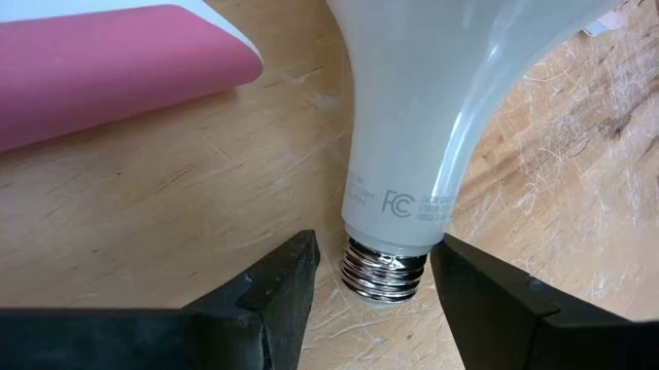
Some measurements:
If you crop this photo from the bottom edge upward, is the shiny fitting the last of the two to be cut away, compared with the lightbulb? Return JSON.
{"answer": "no"}
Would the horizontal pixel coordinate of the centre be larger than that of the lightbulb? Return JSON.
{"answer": "no"}
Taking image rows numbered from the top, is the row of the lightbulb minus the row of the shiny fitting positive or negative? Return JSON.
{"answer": "negative"}
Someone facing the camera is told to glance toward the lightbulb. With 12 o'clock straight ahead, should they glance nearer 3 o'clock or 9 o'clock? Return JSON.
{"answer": "9 o'clock"}
